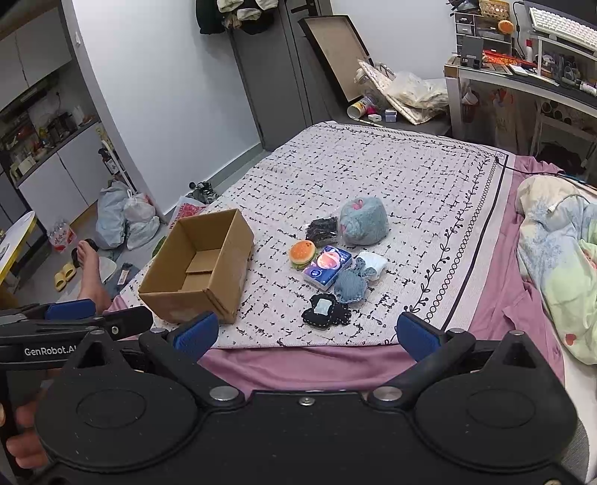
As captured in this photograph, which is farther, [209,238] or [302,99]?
[302,99]

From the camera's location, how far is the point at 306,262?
0.46m

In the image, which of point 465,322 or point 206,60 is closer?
point 465,322

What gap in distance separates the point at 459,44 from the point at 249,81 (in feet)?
4.43

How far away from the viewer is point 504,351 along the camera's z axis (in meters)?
0.07

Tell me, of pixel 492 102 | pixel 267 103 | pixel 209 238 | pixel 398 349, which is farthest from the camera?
pixel 267 103

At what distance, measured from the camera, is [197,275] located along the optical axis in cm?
53.4

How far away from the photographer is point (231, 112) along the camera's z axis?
5.377 ft

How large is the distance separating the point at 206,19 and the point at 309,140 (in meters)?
1.09

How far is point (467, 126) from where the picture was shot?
828mm

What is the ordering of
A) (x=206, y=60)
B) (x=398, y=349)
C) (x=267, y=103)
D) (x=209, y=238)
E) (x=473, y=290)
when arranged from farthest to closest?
(x=267, y=103) > (x=206, y=60) > (x=209, y=238) > (x=473, y=290) > (x=398, y=349)

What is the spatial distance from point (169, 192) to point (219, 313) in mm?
1346

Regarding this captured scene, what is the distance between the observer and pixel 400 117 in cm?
90.9

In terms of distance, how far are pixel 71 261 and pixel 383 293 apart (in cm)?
224.4

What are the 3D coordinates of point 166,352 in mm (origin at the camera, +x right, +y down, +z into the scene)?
(-42, 32, 71)

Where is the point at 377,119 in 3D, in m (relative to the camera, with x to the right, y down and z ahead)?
(0.266, -0.478, 0.953)

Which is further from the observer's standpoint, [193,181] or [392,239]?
[193,181]

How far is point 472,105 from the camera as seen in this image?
2.457 feet

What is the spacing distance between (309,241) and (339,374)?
0.24m

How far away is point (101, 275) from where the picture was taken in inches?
51.77

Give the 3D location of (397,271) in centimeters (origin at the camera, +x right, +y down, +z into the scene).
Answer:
(14.3, 4.0, 42.0)

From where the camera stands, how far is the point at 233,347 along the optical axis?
388mm

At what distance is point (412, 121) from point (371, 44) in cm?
53.0
